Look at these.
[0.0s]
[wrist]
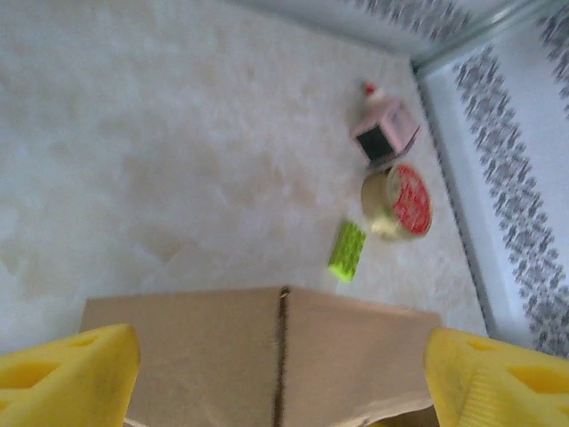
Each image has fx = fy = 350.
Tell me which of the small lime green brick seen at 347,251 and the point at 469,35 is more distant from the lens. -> point at 469,35
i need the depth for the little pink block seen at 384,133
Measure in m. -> 0.419
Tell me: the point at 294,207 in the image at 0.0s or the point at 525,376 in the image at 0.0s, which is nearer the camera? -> point at 525,376 in the image at 0.0s
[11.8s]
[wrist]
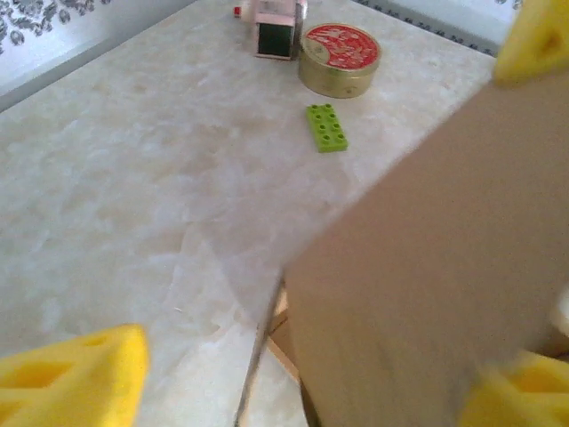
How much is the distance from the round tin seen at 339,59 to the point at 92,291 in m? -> 0.351
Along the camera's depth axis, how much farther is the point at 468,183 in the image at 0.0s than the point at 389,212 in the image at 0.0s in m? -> 0.226
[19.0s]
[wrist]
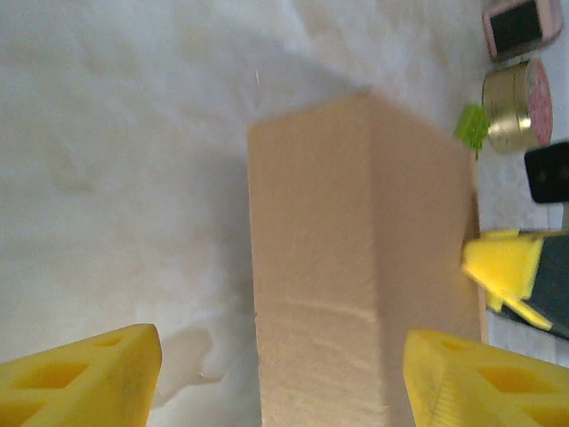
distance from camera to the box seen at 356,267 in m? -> 0.112
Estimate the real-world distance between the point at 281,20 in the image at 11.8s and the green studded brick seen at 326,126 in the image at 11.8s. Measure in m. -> 0.148
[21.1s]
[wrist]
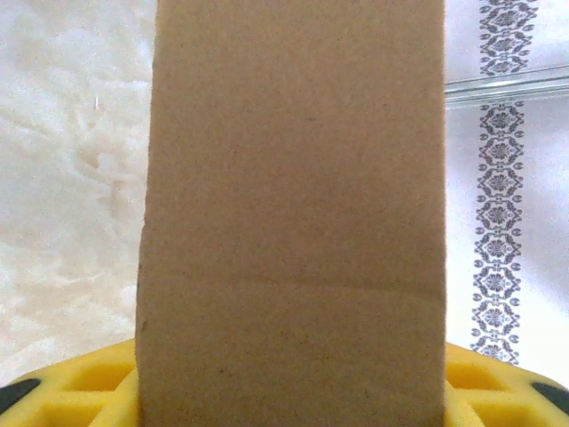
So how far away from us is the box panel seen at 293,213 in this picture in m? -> 0.053
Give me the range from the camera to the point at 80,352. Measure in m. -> 0.186
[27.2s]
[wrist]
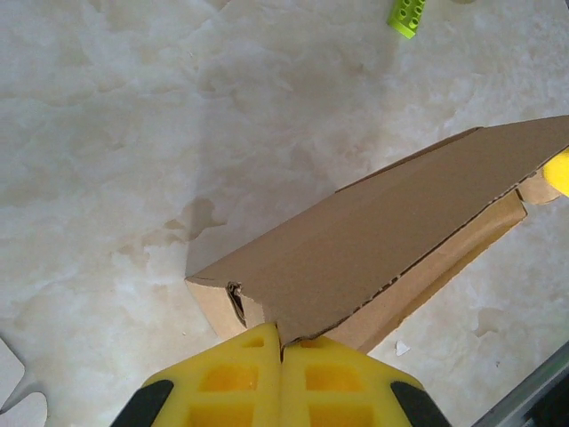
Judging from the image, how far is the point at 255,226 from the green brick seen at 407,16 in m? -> 0.276
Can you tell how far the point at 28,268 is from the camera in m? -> 0.227
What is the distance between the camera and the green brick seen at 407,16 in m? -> 0.361
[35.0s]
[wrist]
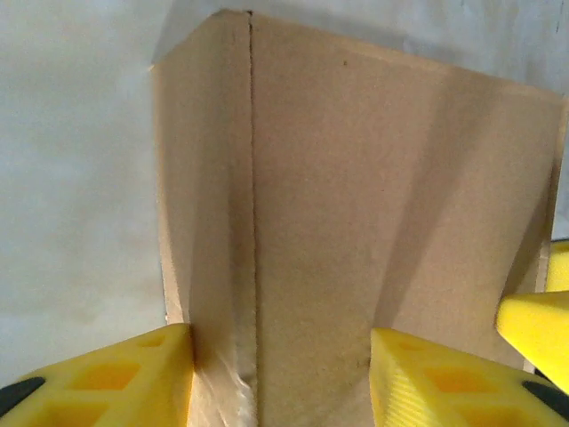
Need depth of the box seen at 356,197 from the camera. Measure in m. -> 0.083
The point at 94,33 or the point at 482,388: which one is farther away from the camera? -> point at 94,33
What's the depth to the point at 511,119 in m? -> 0.118
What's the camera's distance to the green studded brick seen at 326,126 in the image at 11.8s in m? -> 0.382
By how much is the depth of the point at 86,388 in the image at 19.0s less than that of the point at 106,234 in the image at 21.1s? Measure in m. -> 0.136
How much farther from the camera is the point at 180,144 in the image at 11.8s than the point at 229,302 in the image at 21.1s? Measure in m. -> 0.311
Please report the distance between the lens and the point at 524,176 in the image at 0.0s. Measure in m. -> 0.571
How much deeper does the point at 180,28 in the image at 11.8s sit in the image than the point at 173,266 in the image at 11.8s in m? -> 0.189
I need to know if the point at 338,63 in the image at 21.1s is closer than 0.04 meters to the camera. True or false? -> false
